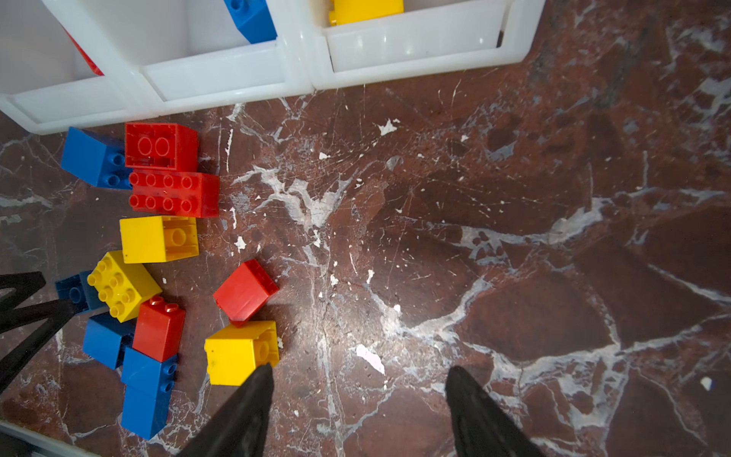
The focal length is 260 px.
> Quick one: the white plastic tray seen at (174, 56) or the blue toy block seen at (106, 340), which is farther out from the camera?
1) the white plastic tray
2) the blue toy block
2
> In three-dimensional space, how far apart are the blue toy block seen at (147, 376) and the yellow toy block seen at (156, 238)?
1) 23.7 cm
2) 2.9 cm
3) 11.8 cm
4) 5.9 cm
3
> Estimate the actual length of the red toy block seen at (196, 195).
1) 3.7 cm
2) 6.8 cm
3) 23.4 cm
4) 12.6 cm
2
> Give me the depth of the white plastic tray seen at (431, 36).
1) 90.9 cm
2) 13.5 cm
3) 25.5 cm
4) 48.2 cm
2
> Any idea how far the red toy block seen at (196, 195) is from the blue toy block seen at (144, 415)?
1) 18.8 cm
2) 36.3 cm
1
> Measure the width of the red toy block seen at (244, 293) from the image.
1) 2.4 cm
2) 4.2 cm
2
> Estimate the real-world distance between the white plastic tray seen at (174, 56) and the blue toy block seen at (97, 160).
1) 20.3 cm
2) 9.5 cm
2
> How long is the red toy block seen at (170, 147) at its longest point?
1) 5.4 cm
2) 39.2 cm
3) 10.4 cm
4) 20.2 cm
1
